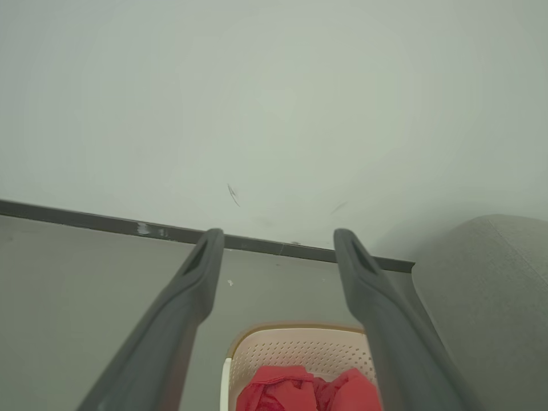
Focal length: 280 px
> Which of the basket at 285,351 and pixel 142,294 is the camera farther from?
Pixel 142,294
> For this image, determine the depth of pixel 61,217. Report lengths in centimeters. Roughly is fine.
63 centimeters
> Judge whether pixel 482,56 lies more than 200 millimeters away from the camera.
Yes
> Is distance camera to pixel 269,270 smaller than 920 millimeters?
Yes
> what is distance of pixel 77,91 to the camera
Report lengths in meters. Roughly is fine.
0.47 meters
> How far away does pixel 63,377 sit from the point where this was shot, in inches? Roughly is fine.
17 inches
